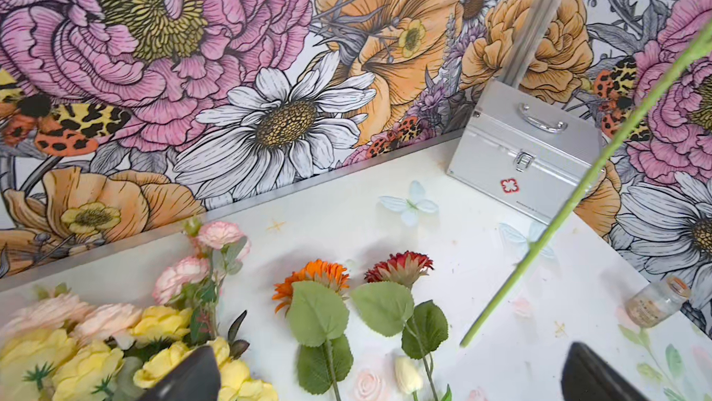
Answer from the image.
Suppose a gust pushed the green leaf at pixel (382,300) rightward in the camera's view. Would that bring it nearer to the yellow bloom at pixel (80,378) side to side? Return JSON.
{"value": "no"}
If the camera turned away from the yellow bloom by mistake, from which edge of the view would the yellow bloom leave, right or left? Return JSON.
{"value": "left"}
